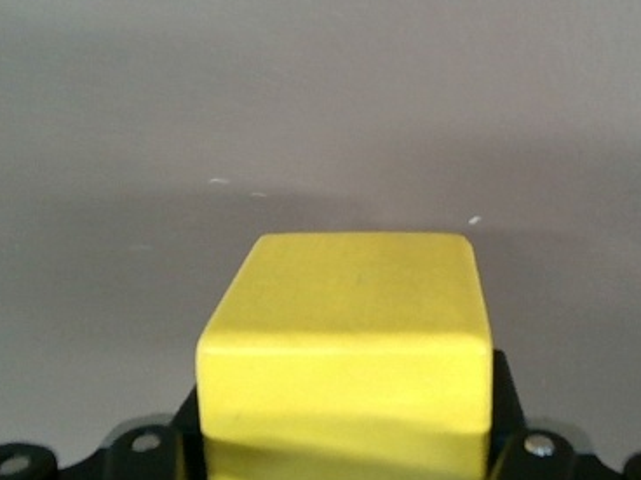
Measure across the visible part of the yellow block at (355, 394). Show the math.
Real size ≈ 5.0 cm
Opposite edges: (199, 394), (490, 394)
Apparent size = 490 - 199 = 291 px
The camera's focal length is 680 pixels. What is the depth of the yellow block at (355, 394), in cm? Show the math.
Depth = focal length × real size / apparent size = 680 × 5.0 / 291 = 11.7 cm
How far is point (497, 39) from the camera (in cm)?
19.8
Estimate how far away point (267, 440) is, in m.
0.117
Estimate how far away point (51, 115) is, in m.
0.206
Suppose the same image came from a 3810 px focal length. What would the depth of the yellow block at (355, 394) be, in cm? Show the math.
Depth = focal length × real size / apparent size = 3810 × 5.0 / 291 = 65.5 cm
